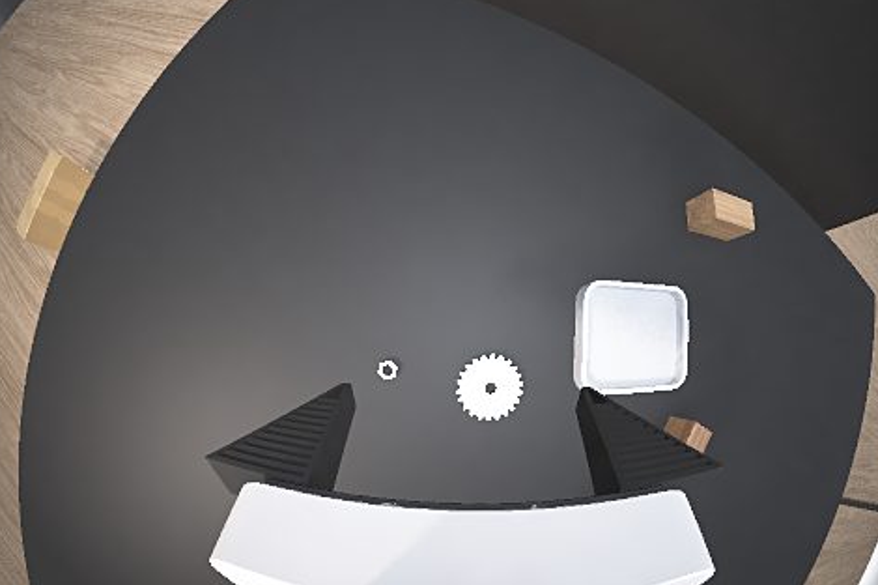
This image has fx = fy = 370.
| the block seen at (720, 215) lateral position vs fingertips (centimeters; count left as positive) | -24.5 |
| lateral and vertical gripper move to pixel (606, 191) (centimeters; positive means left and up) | -13.2, 2.3 |
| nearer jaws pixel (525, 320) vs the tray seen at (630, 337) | pixel (525, 320) |
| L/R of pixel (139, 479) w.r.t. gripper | left |
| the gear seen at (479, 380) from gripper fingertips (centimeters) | 15.3 |
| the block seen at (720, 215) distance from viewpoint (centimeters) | 29.4 |
